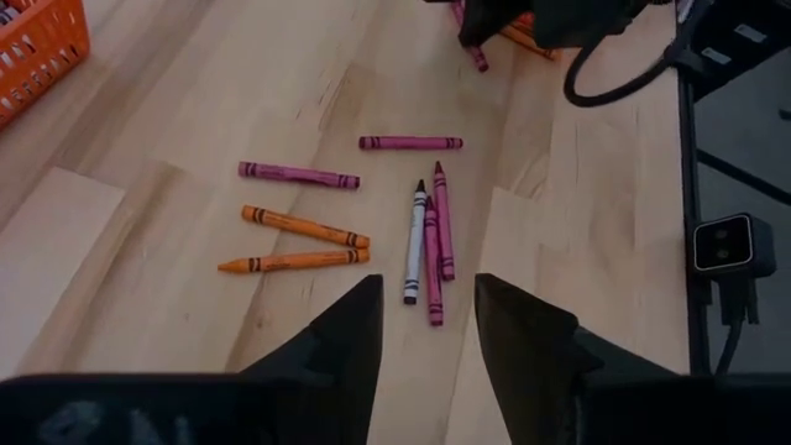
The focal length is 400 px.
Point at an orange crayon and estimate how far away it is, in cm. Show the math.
Pixel: (256, 215)
Edges: (243, 211), (369, 243)
Size in pixels = √((369 − 243)² + (243 − 211)²) = 130 px
True size ≈ 8.2 cm
Distance = focal length × true size / size in pixels = 400 × 8.2 / 130 = 25.2 cm
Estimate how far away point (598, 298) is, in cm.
31.4
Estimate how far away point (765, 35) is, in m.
0.57
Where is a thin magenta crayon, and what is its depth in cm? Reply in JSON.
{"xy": [440, 181], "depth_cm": 29.9}
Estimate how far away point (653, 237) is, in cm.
35.2
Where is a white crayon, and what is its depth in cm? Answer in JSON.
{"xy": [418, 205], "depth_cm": 28.7}
